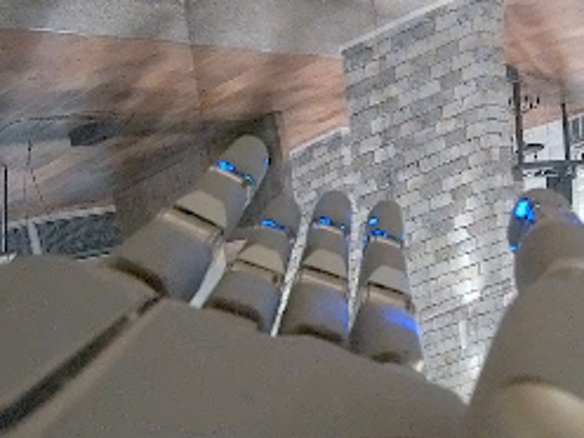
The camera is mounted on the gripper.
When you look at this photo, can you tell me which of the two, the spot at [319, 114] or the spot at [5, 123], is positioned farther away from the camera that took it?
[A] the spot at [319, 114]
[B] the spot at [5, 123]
A
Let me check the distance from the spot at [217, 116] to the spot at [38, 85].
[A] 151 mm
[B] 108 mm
A
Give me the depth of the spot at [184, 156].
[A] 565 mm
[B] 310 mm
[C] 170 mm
A
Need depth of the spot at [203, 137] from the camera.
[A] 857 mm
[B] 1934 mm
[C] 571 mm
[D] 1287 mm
C
